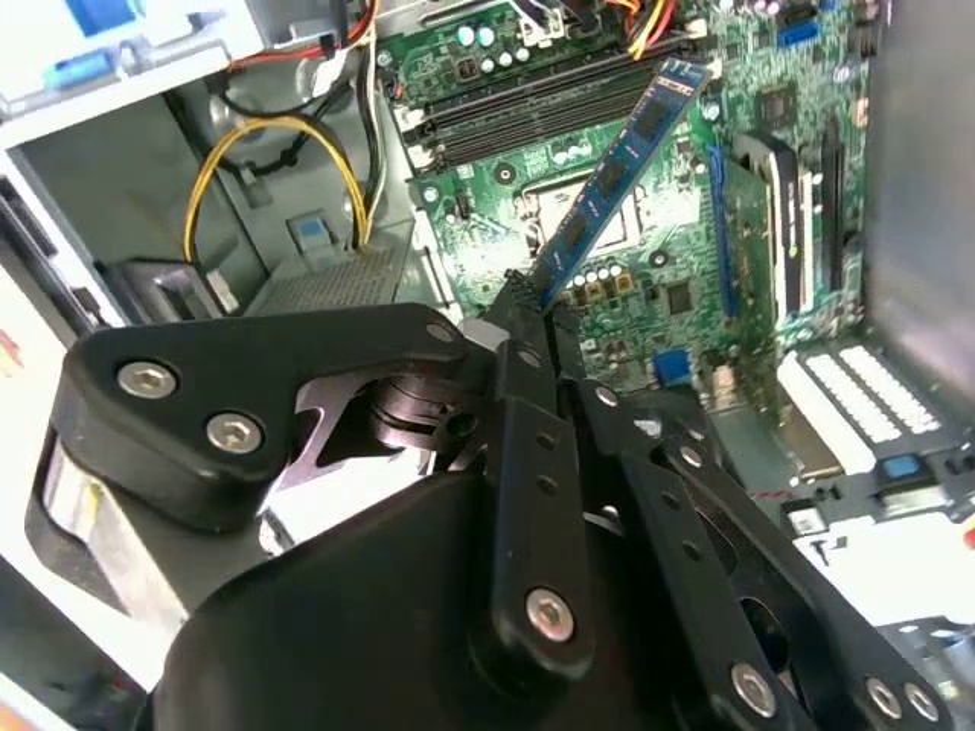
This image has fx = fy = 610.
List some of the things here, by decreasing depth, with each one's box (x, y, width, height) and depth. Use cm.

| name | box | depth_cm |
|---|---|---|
| green motherboard | [381, 0, 495, 411] | 31.4 |
| yellow cable | [183, 117, 187, 146] | 28.0 |

